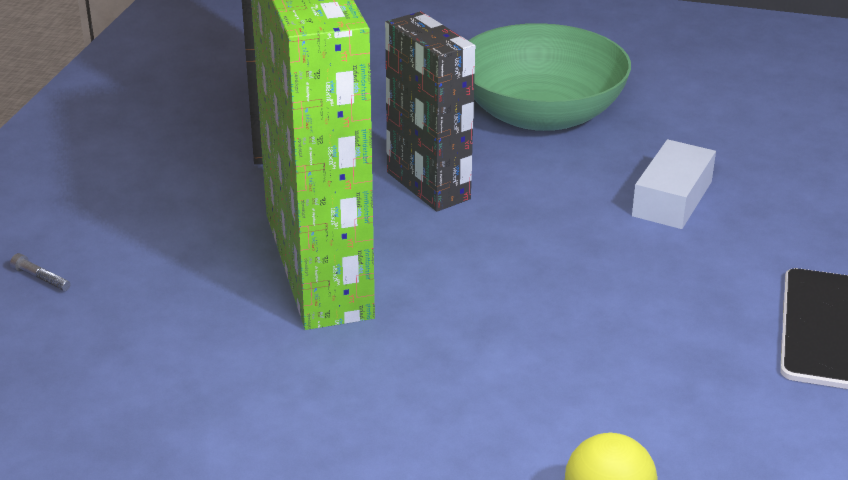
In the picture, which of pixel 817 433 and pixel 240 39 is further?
pixel 240 39

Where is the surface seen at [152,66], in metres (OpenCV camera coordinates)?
(-0.319, -0.204, 1.604)

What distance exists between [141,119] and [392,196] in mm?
319

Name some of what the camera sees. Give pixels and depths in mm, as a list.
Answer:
- bowl (547, 74): 1560 mm
- box (318, 152): 1093 mm

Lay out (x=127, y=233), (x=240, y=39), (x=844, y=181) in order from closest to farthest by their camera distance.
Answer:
1. (x=127, y=233)
2. (x=844, y=181)
3. (x=240, y=39)

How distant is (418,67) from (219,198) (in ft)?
0.808

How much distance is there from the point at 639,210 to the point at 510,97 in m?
0.187

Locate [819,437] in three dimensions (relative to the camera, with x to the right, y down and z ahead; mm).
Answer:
(312, 156, 1077)

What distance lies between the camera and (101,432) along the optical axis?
1.078m

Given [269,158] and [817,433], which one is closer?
[817,433]

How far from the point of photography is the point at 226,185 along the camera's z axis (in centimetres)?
138.5

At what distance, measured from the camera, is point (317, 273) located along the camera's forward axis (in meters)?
1.157

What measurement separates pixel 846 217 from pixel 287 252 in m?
0.551

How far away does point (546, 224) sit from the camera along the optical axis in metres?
1.328

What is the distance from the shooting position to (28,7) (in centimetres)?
348.6

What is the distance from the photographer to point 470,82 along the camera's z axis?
4.226ft

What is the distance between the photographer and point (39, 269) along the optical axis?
1240 mm

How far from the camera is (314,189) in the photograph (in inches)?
43.72
